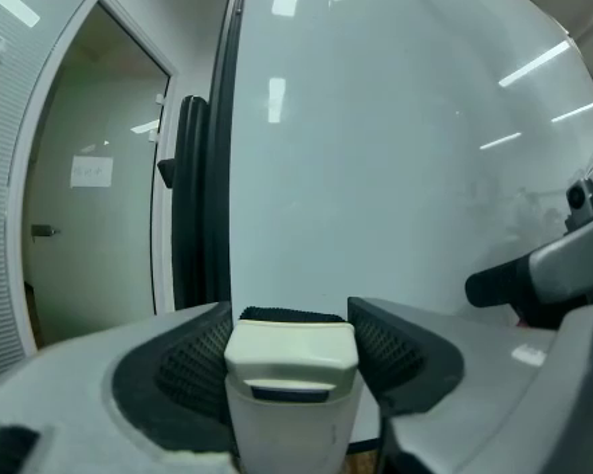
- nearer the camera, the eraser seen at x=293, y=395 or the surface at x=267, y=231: the eraser seen at x=293, y=395
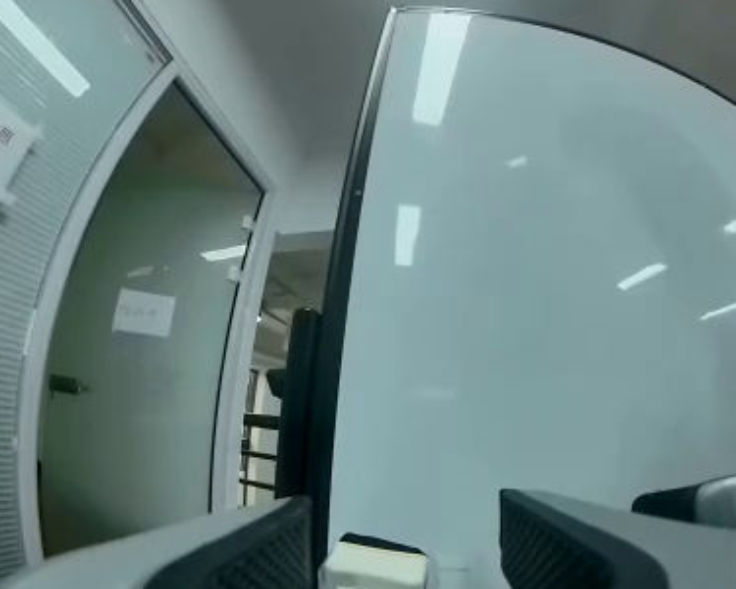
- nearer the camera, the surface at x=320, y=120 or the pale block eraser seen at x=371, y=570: the pale block eraser seen at x=371, y=570
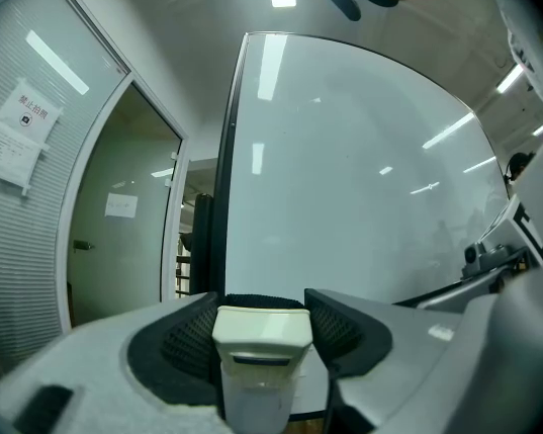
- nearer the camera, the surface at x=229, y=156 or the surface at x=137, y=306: the surface at x=229, y=156
